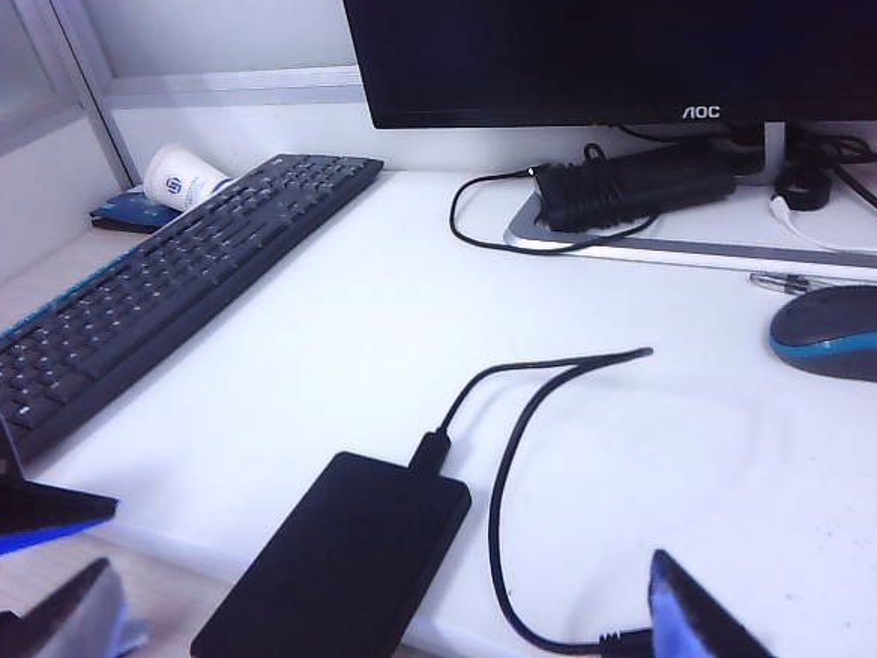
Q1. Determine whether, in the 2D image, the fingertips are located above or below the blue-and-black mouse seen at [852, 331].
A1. In the 2D image, the fingertips are below the blue-and-black mouse seen at [852, 331].

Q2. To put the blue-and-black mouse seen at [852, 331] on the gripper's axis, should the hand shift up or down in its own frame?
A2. Shift down.

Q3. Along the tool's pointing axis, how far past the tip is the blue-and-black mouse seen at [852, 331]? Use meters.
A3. 0.235 meters forward.

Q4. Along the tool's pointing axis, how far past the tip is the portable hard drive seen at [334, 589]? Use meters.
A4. 0.124 meters forward.

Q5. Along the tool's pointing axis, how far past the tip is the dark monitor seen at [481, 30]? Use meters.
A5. 0.427 meters forward.

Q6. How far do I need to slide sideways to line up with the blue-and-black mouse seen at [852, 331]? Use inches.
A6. 8.3 inches right, approximately.

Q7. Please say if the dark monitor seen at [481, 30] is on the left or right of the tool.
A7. Right for the dark monitor seen at [481, 30].

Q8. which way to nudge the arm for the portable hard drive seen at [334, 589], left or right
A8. The portable hard drive seen at [334, 589]? left.

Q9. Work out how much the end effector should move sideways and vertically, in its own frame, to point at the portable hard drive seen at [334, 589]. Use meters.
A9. Shift 0.045 meters left and 0.183 meters down.

